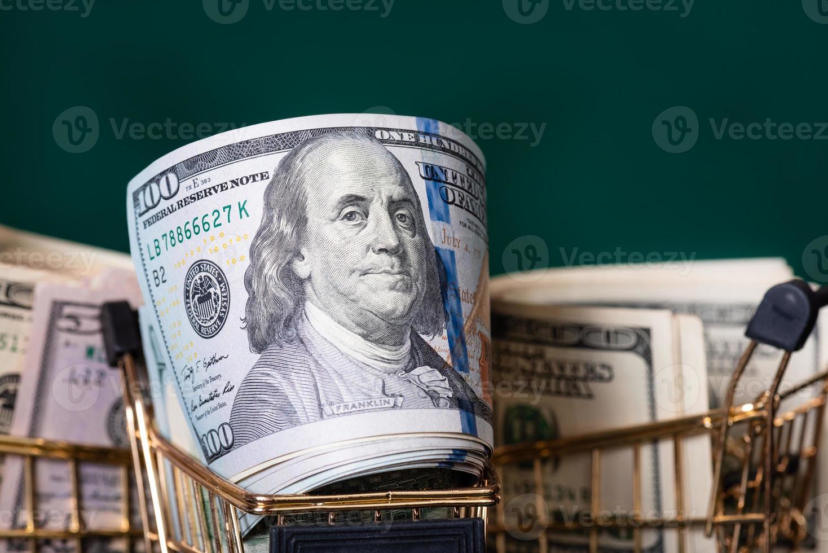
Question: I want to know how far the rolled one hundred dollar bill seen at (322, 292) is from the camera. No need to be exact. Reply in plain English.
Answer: Somewhere near 10 inches.

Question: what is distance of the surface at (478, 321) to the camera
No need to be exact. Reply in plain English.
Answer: Estimated at 11 inches.

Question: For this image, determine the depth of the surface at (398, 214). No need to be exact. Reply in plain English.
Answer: 10 inches, roughly.

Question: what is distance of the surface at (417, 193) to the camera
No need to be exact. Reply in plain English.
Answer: I'd estimate 10 inches.

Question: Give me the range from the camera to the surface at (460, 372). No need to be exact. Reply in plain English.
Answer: That's 10 inches.

